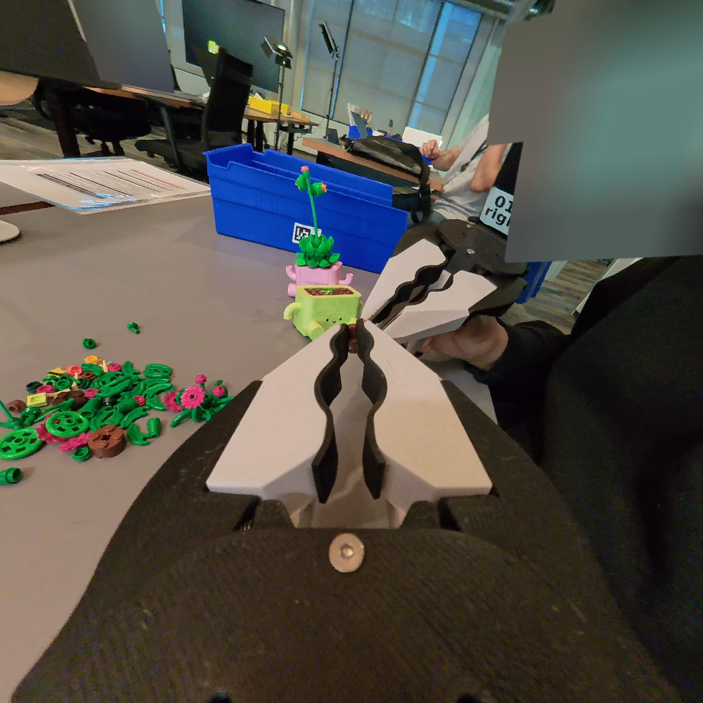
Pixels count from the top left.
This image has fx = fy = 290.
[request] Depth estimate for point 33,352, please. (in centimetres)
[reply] 21.0 centimetres.
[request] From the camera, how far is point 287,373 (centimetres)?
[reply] 9.8 centimetres.
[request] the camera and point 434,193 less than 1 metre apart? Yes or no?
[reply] No.
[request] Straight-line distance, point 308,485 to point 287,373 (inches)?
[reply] 1.5 inches.
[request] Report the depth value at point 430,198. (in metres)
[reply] 1.489 metres.
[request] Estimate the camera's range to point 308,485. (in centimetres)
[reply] 6.9 centimetres.
